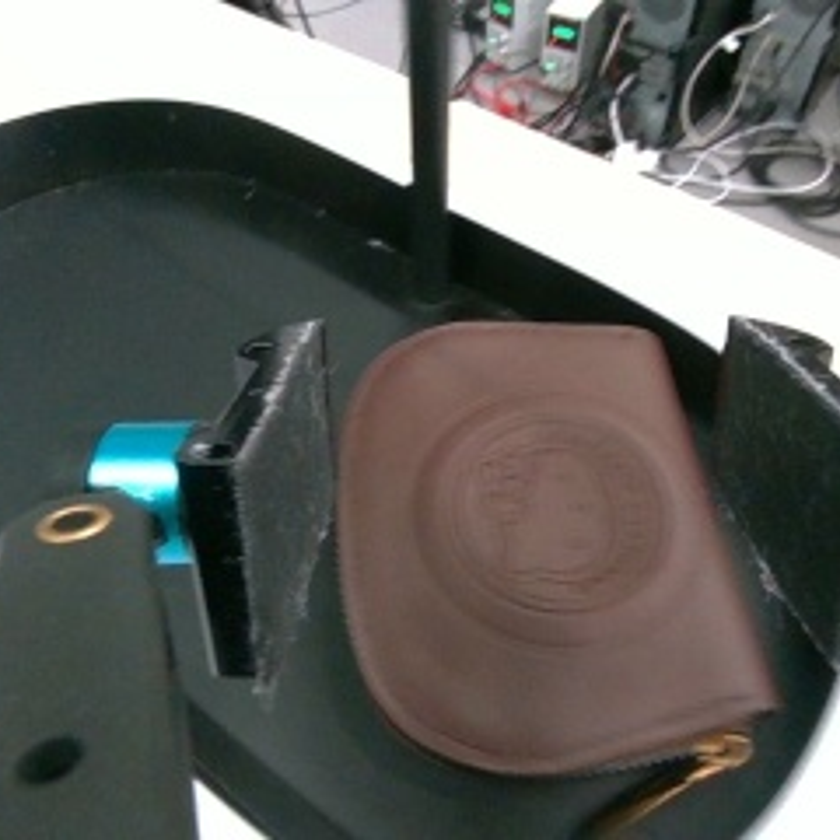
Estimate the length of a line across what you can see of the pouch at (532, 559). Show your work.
Actual span ≈ 10.8 cm
Edges: (460, 323), (596, 768)
Span in pixels = sqrt((596 - 460)^2 + (768 - 323)^2) = 465 px
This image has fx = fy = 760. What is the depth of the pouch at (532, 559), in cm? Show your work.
Distance from the camera = focal length * actual span / span in pixels = 760 * 10.8 / 465 = 17.7 cm
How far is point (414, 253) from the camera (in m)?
0.230
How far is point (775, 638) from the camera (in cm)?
16.7
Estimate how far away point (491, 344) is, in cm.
19.4
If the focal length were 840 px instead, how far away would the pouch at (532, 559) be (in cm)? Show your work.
Distance from the camera = focal length * actual span / span in pixels = 840 * 10.8 / 465 = 19.5 cm
